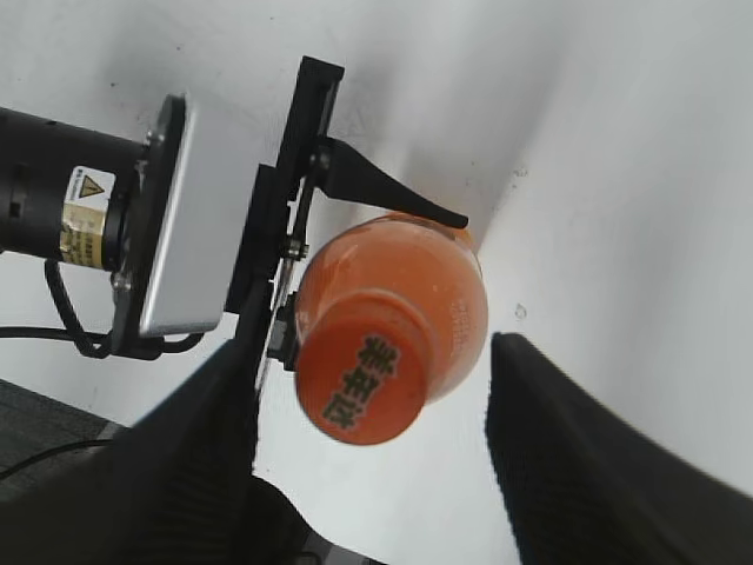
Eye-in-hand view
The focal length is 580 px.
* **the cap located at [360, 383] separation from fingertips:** 3 mm
